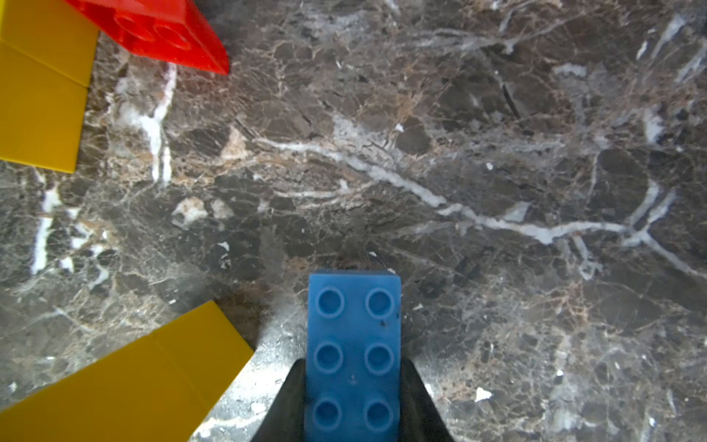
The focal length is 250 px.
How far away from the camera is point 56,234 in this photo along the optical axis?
11.8 centimetres

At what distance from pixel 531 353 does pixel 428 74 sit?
0.135 meters

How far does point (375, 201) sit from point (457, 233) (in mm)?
42

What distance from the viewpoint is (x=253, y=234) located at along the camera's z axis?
0.119m

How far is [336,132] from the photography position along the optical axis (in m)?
0.118

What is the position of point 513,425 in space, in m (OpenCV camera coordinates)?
(0.080, 0.090, 0.121)

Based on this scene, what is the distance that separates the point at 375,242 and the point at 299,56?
0.090 m

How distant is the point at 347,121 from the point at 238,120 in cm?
5.2

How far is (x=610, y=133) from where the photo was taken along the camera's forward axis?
11.9 cm

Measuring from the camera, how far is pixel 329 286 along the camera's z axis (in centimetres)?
7.9

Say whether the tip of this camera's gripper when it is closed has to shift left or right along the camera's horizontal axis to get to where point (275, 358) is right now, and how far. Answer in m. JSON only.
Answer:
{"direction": "left", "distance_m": 0.036}

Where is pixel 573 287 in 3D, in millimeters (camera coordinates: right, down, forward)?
(108, 27, 120)

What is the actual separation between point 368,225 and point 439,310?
5.1 cm

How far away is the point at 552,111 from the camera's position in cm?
11.9

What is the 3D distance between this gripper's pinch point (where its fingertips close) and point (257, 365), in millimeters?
52

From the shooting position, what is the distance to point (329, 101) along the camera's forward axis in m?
0.118

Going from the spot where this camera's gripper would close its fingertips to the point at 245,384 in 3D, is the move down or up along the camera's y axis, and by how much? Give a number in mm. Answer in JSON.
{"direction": "down", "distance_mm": 20}

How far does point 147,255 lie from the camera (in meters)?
0.119

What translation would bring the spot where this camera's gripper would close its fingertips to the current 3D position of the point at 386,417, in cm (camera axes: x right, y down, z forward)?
(1.1, 0.5, -1.7)

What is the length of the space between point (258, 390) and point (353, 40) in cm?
16.3

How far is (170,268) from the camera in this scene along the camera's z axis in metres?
0.119

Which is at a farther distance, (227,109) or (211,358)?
(227,109)

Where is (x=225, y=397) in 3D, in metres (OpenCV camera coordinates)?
(-0.060, 0.077, 0.120)
